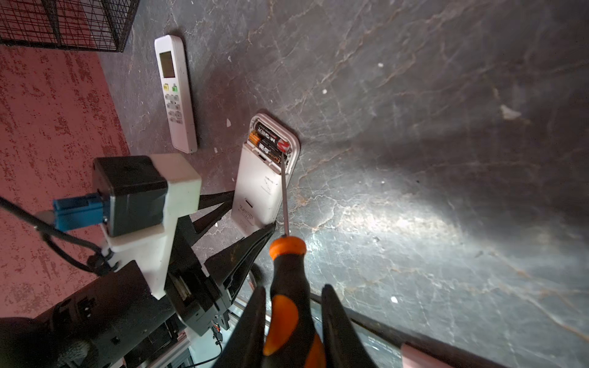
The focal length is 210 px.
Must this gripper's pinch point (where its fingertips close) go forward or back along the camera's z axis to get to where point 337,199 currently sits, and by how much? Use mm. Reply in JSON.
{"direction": "forward", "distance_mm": 65}

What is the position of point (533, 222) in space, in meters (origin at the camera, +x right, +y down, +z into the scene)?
(0.109, 0.019, 0.093)

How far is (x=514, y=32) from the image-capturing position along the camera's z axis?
83mm

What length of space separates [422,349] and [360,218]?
0.310 ft

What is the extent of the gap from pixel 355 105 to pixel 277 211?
0.116 metres

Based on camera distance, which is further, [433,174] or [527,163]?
[433,174]

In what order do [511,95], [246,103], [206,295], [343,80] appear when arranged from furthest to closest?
[246,103] > [206,295] > [343,80] > [511,95]

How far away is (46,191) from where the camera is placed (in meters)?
0.499

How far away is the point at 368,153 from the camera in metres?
0.135

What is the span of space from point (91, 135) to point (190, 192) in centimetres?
66.4

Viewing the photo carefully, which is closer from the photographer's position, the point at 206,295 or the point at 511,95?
the point at 511,95

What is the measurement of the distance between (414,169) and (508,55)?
0.057 metres

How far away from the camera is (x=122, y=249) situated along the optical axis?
10.9cm

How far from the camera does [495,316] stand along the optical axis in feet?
0.365

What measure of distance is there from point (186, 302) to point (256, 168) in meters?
0.109

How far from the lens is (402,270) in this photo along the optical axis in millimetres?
140

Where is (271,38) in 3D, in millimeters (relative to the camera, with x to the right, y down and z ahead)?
(-16, -103, 162)

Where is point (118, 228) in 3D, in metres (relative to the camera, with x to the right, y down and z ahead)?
(-0.089, 0.024, 0.106)

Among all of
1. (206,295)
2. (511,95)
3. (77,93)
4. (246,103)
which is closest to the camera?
(511,95)

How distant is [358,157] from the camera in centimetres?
14.0

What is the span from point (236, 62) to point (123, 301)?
203 mm

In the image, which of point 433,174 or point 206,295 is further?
point 206,295

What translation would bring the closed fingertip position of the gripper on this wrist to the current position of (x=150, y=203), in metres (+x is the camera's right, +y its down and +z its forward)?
(-0.075, -0.038, 0.017)

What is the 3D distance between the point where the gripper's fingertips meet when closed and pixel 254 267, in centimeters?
19.3

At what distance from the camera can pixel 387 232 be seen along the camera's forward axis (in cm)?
14.0

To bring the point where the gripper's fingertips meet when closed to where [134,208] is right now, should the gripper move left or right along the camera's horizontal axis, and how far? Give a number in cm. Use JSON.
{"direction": "left", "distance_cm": 7.9}

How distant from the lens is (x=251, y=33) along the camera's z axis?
6.88 inches
